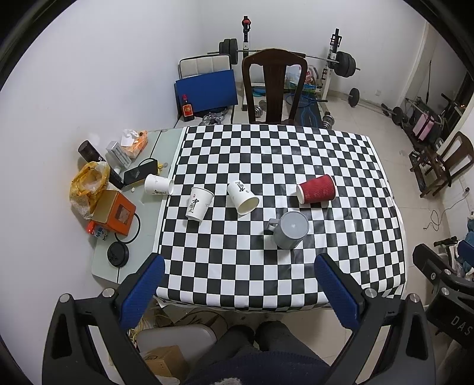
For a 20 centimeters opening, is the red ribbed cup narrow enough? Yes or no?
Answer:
Yes
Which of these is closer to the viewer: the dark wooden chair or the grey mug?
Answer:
grey mug
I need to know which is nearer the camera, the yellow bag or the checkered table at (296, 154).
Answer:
yellow bag
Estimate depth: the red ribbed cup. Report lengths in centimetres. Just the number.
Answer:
51
